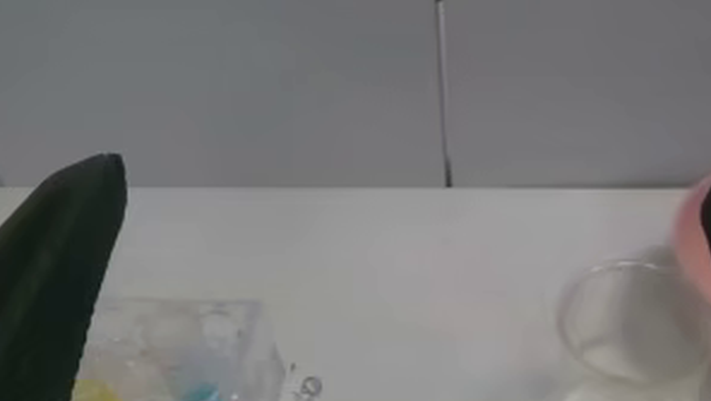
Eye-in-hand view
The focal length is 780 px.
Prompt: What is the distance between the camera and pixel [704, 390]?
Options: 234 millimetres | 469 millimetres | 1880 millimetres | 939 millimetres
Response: 469 millimetres

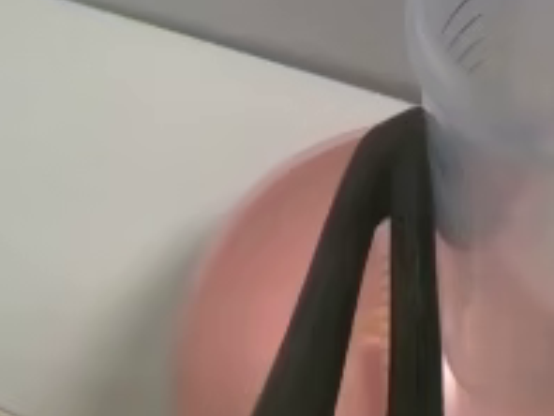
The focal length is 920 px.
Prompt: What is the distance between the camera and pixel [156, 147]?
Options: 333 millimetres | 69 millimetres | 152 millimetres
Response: 333 millimetres

